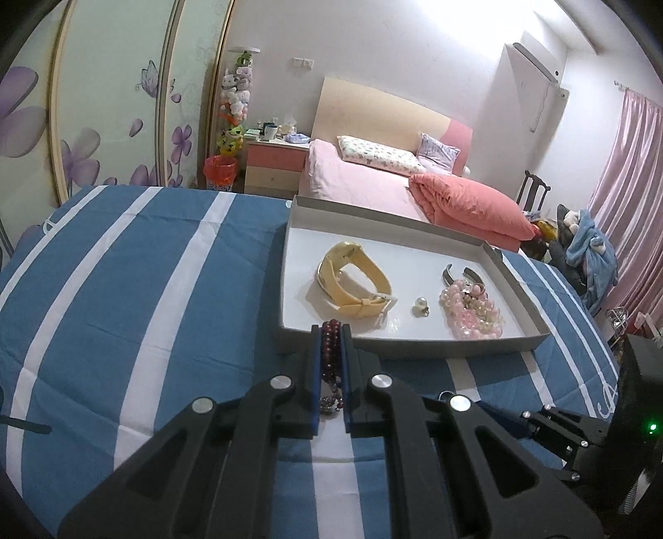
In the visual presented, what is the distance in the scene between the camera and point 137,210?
272 millimetres

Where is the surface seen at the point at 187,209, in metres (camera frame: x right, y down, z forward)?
(-0.192, -0.082, 0.297)

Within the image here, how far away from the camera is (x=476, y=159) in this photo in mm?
2150

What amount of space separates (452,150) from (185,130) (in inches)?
86.29

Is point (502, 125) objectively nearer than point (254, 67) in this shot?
No

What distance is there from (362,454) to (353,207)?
0.932 feet

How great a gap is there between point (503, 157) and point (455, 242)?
2730mm

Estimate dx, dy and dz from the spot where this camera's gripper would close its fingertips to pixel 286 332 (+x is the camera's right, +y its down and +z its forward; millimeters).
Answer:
(-29, 6, 32)

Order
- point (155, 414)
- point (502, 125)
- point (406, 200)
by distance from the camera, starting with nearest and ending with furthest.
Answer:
point (155, 414), point (406, 200), point (502, 125)

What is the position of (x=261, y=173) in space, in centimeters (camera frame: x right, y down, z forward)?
(-52.4, -73.1, 177.7)

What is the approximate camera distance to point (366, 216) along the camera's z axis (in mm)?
338

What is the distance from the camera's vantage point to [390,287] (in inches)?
9.29

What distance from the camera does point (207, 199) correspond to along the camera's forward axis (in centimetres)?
32.7

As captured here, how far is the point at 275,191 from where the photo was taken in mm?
1882

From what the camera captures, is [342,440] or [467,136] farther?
[467,136]

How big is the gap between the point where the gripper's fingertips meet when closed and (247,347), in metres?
0.08

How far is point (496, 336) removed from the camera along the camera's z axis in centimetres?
23.4

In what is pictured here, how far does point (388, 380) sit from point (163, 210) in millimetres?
343

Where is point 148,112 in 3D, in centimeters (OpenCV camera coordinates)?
(-90.9, -78.7, 84.2)

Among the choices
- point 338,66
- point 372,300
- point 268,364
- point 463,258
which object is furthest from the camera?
point 338,66

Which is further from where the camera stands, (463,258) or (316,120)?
(316,120)

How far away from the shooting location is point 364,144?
5.864ft

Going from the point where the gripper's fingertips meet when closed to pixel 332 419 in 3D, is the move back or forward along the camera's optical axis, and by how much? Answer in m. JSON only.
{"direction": "forward", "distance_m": 0.022}

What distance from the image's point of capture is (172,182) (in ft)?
4.40

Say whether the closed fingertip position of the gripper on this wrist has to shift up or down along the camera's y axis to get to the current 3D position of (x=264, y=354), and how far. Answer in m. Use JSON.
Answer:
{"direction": "down", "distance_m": 0.028}

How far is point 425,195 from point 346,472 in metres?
1.47

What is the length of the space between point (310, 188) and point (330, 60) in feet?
4.06
